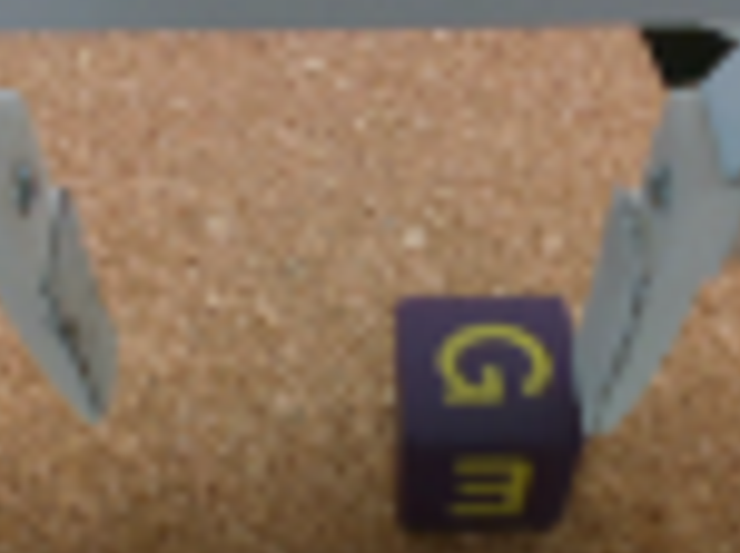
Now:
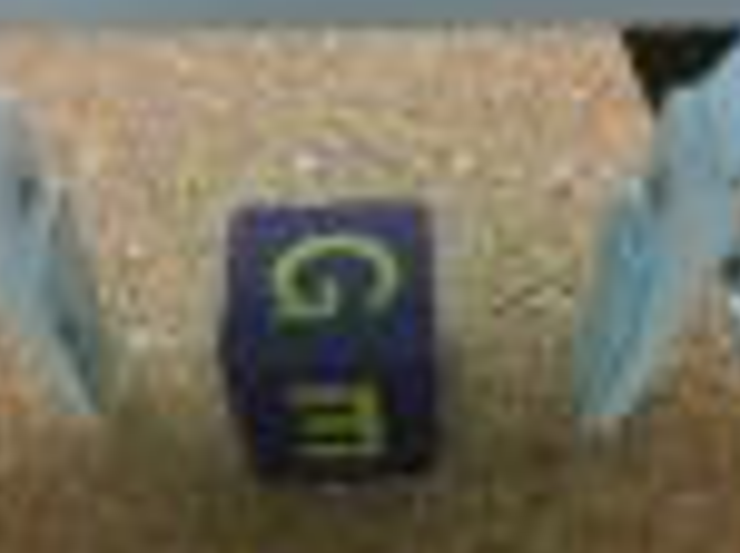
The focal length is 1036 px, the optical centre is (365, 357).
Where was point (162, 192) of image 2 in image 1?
[287, 263]
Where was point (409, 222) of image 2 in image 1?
[549, 312]
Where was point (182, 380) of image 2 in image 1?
[325, 438]
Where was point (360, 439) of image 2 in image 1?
[502, 499]
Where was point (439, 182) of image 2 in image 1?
[536, 262]
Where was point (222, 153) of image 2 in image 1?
[336, 227]
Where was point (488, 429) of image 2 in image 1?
[598, 487]
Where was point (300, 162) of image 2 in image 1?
[409, 237]
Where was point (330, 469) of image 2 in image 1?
[471, 523]
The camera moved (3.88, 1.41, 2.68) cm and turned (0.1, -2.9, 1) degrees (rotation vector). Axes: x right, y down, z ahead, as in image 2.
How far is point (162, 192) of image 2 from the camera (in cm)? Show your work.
Match in image 1: (287, 263)
Lens distortion: small
Without the rotation = (287, 263) rotated by (-0.1, 2.9, -1) degrees = (338, 266)
Shift in x = 338 - 162 = 176 px
Pixels from centre = 338 - 365 = -27 px
Depth = (focal length * move right - pixels from centre * move ahead) / shift = (1036 * 3.88 - (-27) * 2.68) / 176 = (4019.68 - (-72.36)) / 176 = 4092.04 / 176 = 23.3 cm
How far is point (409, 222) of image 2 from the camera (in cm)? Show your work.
Match in image 1: (549, 312)
Lens distortion: small
Without the rotation = (549, 312) rotated by (-0.1, 2.9, -1) degrees = (603, 310)
Shift in x = 603 - 409 = 194 px
Pixels from centre = 603 - 365 = 238 px
Depth = (focal length * move right - pixels from centre * move ahead) / shift = (1036 * 3.88 - 238 * 2.68) / 194 = (4019.68 - 637.84) / 194 = 3381.84 / 194 = 17.4 cm
